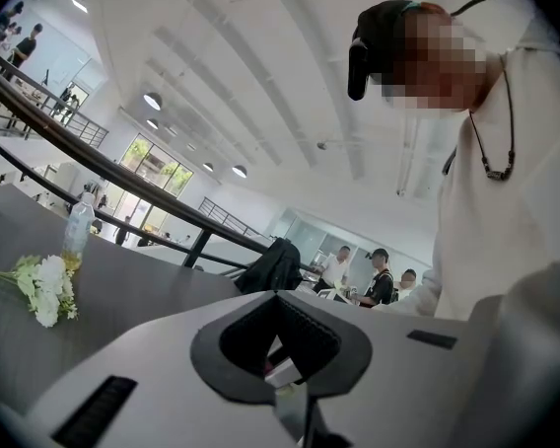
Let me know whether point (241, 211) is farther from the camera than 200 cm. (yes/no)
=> yes
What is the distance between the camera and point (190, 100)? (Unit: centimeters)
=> 341.5 cm
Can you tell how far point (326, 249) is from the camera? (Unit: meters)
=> 5.190 m
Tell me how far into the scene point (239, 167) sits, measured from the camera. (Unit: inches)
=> 171.1 in
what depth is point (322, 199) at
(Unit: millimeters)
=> 4186 mm
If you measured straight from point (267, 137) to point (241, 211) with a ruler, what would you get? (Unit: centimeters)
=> 294.0 cm
